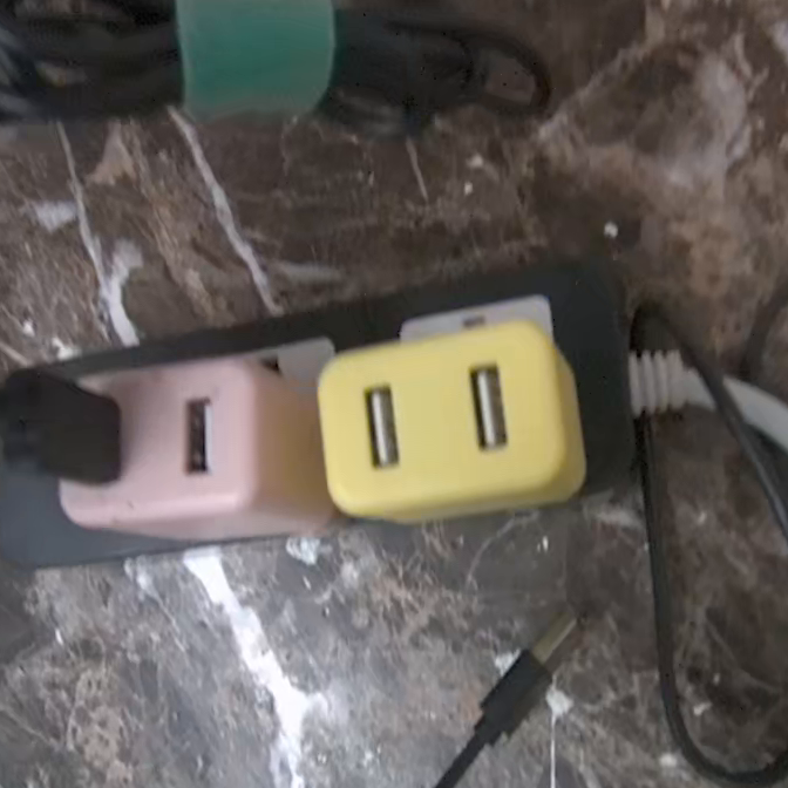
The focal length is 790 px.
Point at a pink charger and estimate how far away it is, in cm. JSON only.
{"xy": [217, 428], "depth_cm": 13.4}
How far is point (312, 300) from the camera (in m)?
0.215
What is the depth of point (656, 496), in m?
0.189
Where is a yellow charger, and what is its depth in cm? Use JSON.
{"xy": [452, 414], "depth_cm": 12.6}
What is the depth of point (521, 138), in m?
0.203
